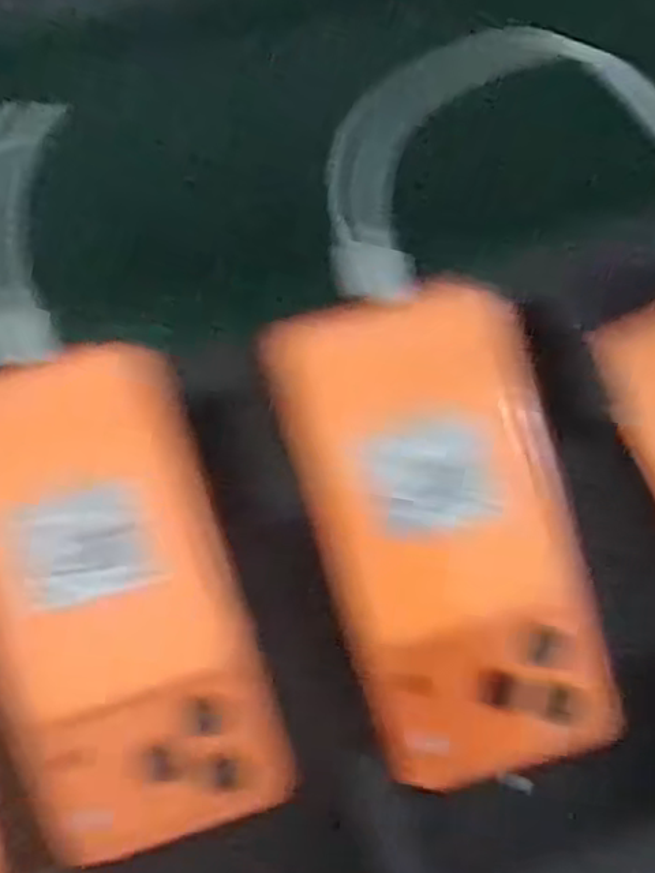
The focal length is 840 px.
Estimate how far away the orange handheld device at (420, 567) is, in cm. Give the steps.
Edge pixels: (379, 303), (513, 773)
Real size ≈ 16.7 cm
Size in pixels = √((513 − 379)² + (773 − 303)²) = 489 px
Depth = focal length × real size ÷ size in pixels = 840 × 16.7 ÷ 489 = 28.7 cm
